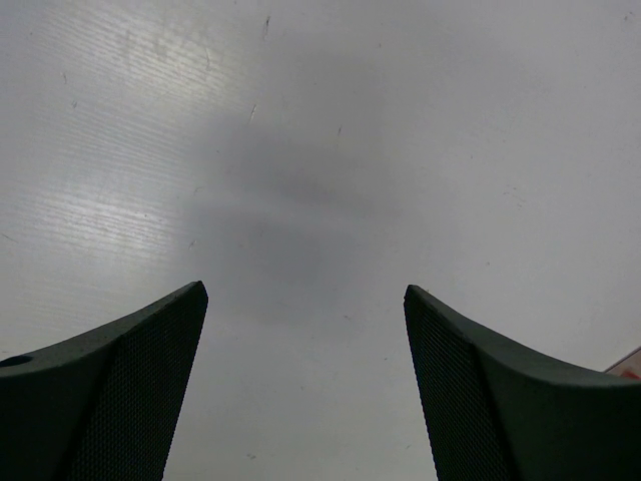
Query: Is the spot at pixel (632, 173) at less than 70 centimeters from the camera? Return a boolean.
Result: true
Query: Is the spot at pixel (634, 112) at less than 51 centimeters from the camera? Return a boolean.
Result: true
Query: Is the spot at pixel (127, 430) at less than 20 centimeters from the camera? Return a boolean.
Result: true
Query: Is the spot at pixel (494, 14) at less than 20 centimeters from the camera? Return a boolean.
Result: false
